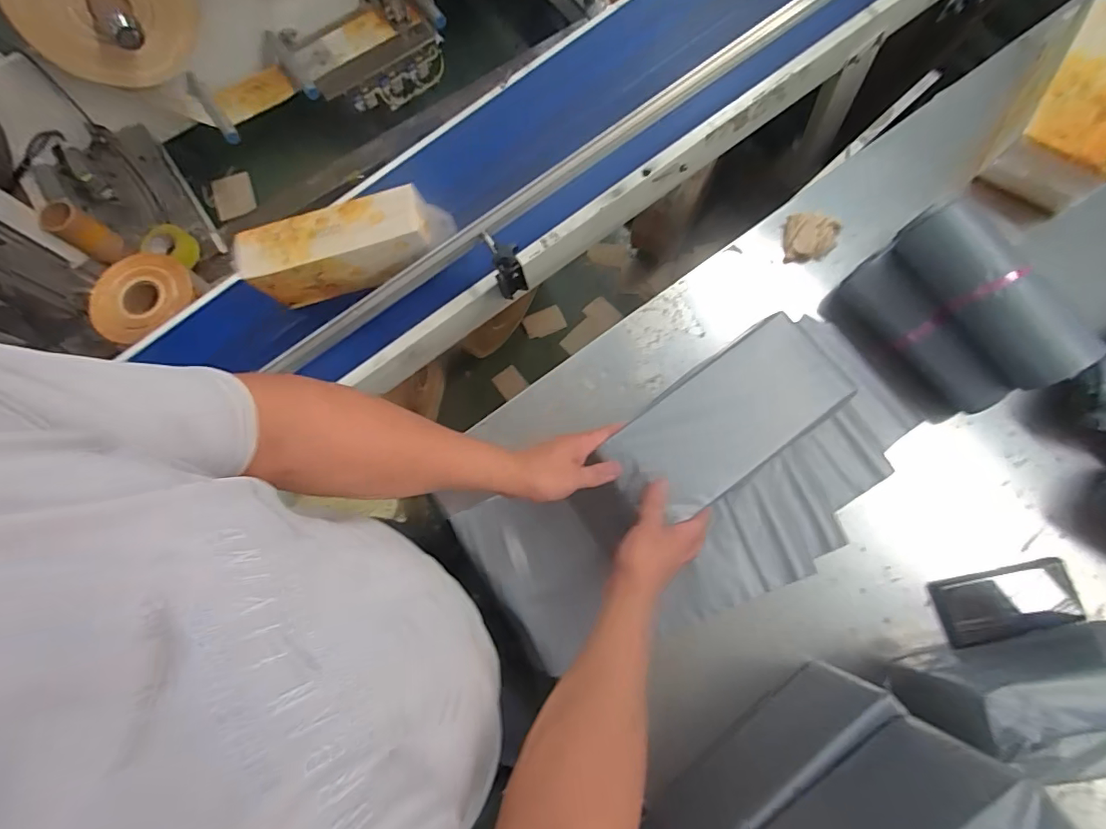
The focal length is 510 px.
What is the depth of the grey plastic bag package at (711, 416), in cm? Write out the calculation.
Edge pixels: (622, 495), (820, 345)
Real size ~ 31.3 cm
Size in pixels = sqrt((820 - 622)**2 + (495 - 345)**2) = 248 px
Depth = focal length * real size / size in pixels = 510 * 31.3 / 248 = 64.4 cm
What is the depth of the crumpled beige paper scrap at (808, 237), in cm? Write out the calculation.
Edge pixels: (782, 235), (840, 235)
Real size ~ 8.4 cm
Size in pixels = 840 - 782 = 58 px
Depth = focal length * real size / size in pixels = 510 * 8.4 / 58 = 73.9 cm
